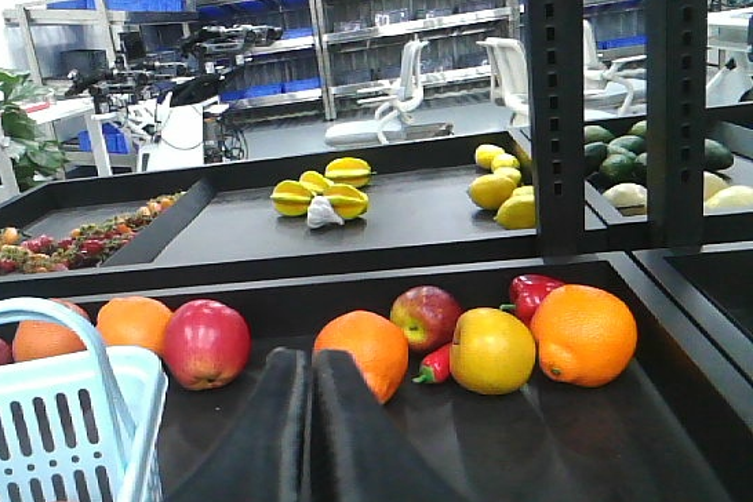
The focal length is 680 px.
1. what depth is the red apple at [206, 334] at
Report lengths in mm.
about 714 millimeters
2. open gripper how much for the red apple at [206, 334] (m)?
about 0.091 meters
